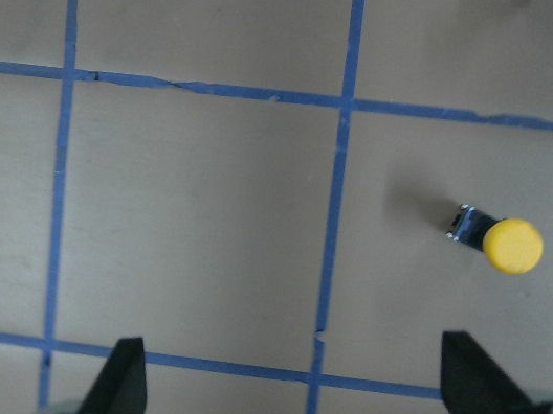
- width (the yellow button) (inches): 1.5
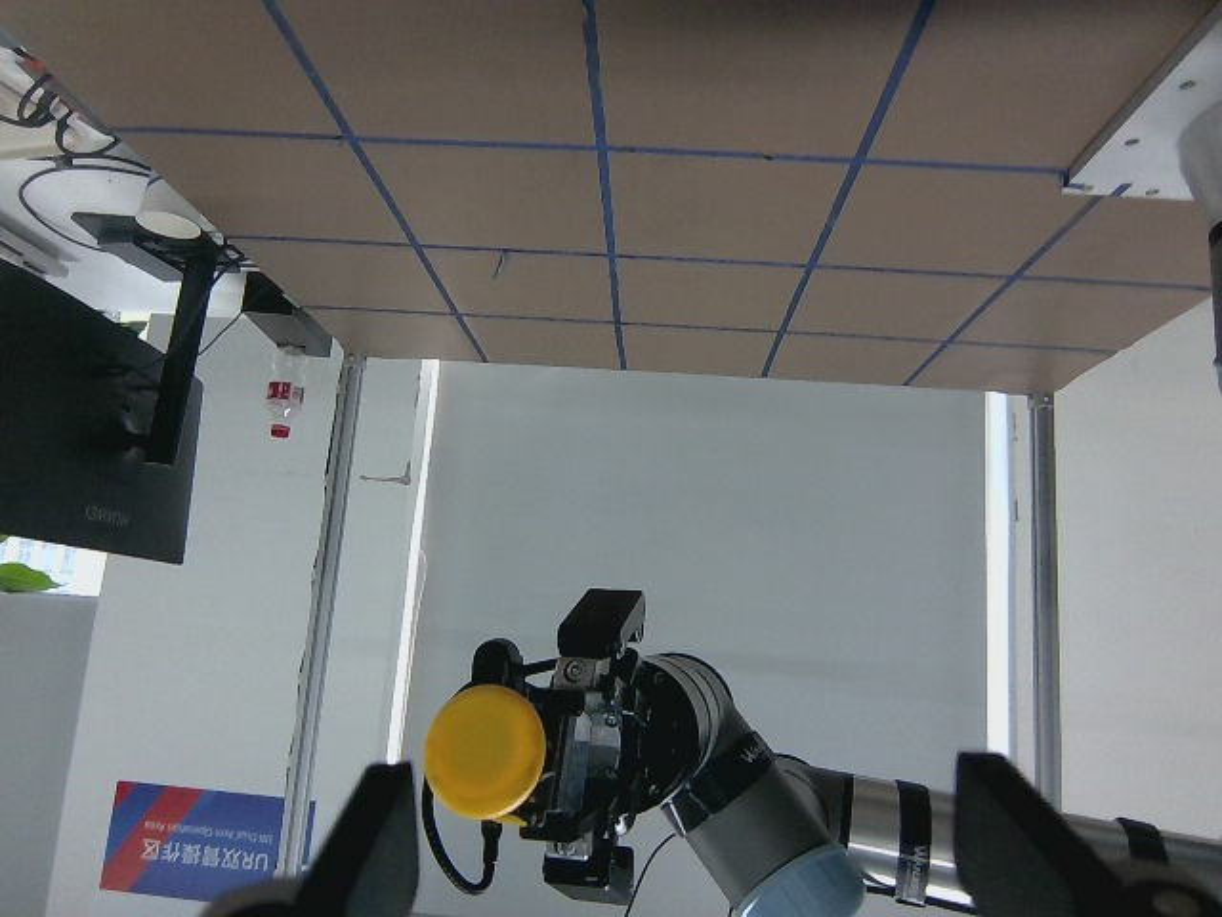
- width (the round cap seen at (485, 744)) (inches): 2.3
